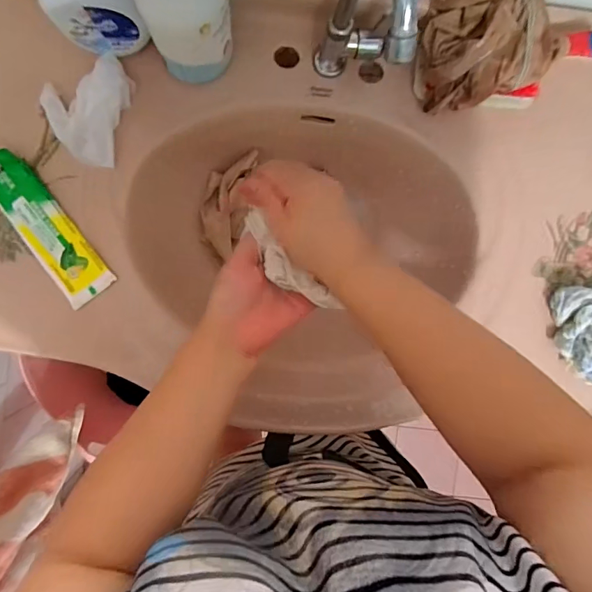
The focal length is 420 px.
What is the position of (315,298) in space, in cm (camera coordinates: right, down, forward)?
(1.6, 0.2, 36.9)

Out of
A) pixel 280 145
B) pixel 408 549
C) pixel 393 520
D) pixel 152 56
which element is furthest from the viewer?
pixel 280 145

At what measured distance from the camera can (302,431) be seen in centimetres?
47.2

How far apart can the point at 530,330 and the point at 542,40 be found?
29.1 cm

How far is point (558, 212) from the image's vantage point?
0.485 m

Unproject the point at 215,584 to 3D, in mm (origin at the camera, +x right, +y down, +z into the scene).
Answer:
(-43, 151, 218)

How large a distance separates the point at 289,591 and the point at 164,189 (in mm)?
430

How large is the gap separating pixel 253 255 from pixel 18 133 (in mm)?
317

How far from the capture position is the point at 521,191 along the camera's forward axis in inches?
19.03

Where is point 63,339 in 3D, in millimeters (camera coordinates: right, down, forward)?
(-280, 52, 481)

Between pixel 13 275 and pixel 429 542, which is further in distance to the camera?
pixel 13 275

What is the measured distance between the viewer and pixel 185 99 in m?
0.464

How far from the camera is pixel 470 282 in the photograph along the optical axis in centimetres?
48.9

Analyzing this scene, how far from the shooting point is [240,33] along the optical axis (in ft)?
1.465

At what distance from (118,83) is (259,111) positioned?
0.159 m

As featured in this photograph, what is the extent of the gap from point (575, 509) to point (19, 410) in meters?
0.859

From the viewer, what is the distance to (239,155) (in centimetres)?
52.2

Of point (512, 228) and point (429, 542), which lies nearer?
point (429, 542)

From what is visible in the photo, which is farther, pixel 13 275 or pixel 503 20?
pixel 13 275

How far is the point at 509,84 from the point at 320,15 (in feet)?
0.674

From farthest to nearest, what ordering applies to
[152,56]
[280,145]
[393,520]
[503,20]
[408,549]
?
1. [280,145]
2. [152,56]
3. [503,20]
4. [393,520]
5. [408,549]

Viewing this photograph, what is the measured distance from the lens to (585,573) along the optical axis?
223 millimetres

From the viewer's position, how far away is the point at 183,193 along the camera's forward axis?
0.522m
